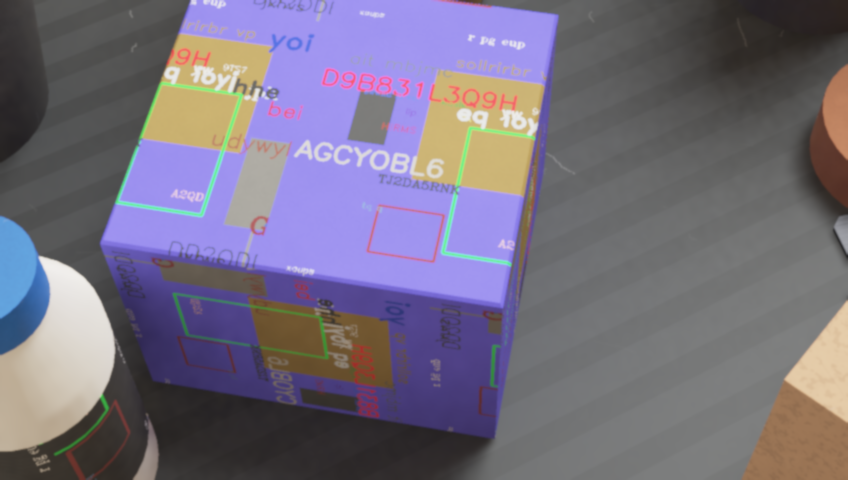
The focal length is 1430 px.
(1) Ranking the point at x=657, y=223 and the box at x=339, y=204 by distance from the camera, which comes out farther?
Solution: point at x=657, y=223
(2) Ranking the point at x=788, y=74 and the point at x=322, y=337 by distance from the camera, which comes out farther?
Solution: point at x=788, y=74
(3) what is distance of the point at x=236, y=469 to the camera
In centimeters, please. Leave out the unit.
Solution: 39.2
